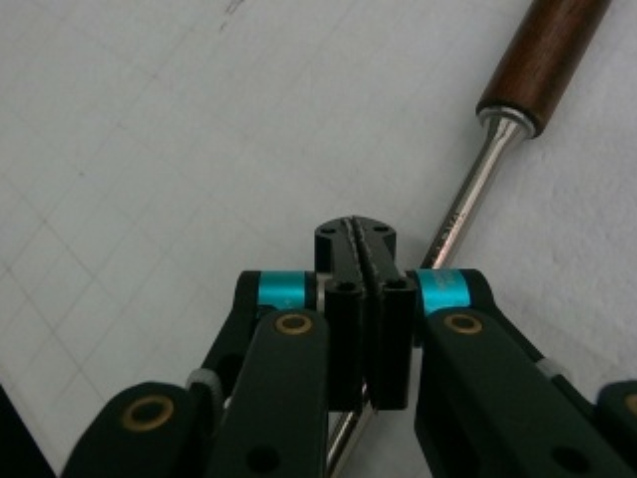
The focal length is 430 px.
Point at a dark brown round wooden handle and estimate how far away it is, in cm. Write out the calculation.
Location: (560, 24)
Edges: (514, 40), (571, 71)
Size in pixels = sqrt((571 - 514)^2 + (71 - 40)^2) = 65 px
Actual size ≈ 1.6 cm
Distance from the camera = focal length * actual size / size in pixels = 430 * 1.6 / 65 = 10.6 cm
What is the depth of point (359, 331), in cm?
7.6
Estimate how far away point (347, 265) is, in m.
0.084
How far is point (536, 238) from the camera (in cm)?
10.6
